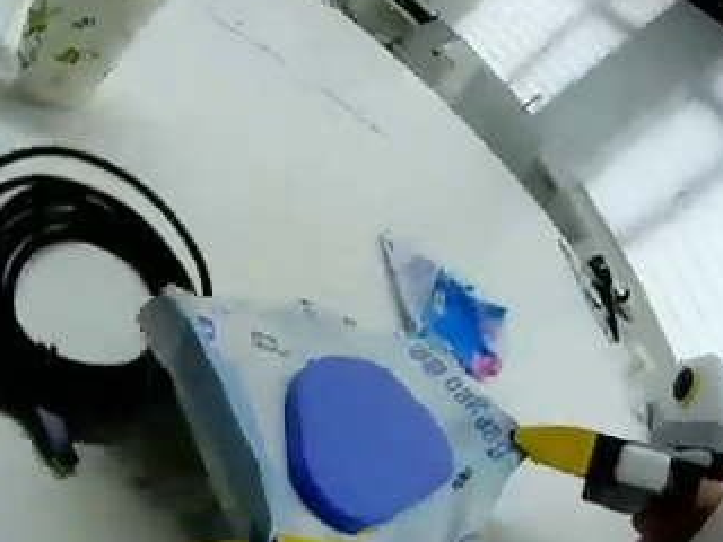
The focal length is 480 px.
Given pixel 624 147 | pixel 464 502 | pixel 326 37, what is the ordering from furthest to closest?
pixel 624 147 → pixel 326 37 → pixel 464 502

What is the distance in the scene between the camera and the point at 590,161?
288.9 cm

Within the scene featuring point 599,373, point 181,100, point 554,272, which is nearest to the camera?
point 181,100

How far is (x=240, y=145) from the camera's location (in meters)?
0.325

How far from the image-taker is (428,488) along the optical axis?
183mm

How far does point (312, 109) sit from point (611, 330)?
1449mm

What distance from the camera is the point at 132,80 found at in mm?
275

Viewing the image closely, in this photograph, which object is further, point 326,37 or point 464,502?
point 326,37

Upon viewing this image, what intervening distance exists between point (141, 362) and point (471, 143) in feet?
3.622

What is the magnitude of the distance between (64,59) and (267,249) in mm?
158

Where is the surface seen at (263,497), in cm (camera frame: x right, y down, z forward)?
(-2.4, 5.8, 11.0)

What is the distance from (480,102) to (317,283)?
2054 millimetres

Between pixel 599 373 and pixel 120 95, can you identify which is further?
pixel 599 373

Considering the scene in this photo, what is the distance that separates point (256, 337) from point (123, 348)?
5.6 cm

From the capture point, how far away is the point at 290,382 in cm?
16.9

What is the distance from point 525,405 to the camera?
18.31 inches

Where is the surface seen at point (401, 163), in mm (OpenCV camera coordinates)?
(51, -131, 575)

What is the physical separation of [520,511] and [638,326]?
2370 millimetres

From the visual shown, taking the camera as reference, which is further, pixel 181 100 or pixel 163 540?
pixel 181 100

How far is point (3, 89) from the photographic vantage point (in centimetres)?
18.8

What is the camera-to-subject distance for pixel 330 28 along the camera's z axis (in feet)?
2.644

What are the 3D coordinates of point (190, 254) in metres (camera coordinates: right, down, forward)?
(-0.078, -0.009, 0.210)

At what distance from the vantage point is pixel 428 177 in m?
0.632
